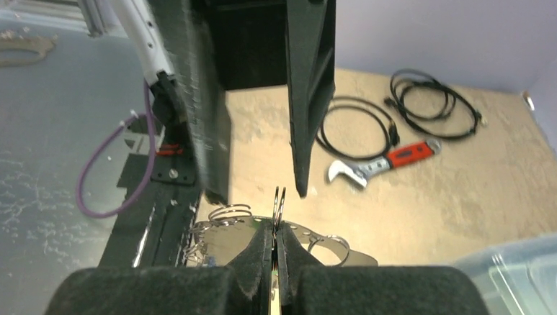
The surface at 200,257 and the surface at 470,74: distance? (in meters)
0.744m
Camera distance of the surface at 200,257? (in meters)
0.437m
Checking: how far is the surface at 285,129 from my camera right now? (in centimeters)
60.3cm
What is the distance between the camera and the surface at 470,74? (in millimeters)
756mm
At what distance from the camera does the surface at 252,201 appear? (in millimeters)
505mm
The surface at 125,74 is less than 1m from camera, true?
yes
